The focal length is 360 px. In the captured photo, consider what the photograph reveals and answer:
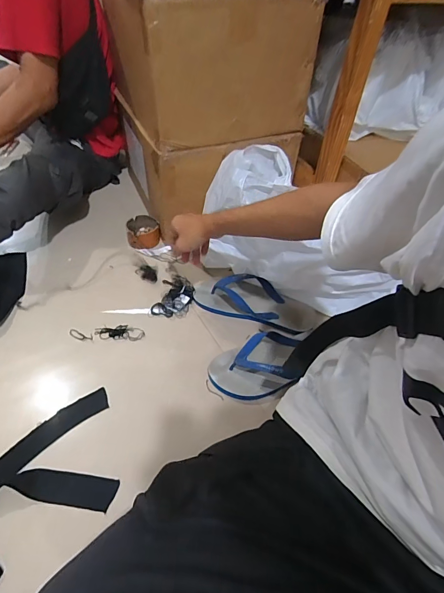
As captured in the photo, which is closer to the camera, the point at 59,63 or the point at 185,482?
the point at 185,482

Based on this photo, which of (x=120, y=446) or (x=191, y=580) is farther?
(x=120, y=446)

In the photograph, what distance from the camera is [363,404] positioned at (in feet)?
1.32

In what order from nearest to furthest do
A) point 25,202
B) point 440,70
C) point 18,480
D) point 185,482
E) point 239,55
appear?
point 185,482 → point 18,480 → point 239,55 → point 25,202 → point 440,70

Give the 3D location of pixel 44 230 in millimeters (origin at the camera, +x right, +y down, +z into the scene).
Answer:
(-450, -166, 906)

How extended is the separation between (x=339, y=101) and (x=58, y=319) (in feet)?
2.37

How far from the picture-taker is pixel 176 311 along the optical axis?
775 mm

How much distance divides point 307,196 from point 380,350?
23.2 cm

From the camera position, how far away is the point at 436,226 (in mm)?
220

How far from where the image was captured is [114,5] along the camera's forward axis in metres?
0.72

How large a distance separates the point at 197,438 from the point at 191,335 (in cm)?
21.2

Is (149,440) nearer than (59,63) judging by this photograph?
Yes

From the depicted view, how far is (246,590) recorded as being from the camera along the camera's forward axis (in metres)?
0.31

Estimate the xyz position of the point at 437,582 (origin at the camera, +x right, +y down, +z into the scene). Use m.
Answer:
(0.209, 0.277, 0.345)

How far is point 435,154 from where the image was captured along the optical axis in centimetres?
22.5

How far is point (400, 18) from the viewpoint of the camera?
2.535 ft

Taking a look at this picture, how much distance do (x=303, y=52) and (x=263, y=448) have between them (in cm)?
74.2

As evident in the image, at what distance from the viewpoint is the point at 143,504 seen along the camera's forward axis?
0.33 m

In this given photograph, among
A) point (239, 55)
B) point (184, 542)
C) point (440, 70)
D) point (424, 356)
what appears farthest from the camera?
point (440, 70)

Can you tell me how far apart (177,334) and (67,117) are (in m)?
0.64

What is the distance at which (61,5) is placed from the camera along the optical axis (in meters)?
0.76

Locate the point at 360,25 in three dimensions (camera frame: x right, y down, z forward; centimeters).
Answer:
(24.2, -47.3, 62.2)

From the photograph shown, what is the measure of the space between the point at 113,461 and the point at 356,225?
498 millimetres
